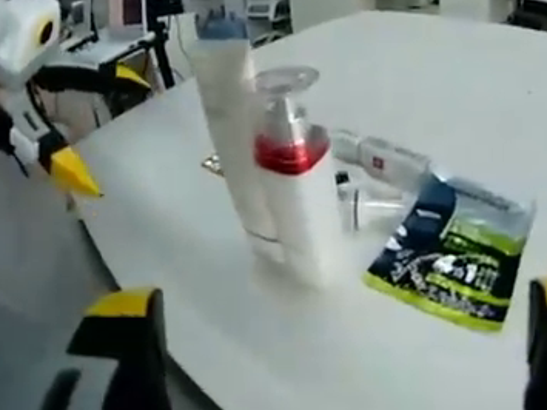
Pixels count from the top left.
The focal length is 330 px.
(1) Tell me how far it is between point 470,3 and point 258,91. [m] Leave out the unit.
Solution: 2.333
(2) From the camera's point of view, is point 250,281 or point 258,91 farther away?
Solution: point 250,281
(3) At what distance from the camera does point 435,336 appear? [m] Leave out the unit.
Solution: 0.196
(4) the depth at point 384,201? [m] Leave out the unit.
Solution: 0.294
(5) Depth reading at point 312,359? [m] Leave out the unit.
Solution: 0.211
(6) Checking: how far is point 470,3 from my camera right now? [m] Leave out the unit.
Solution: 1.589
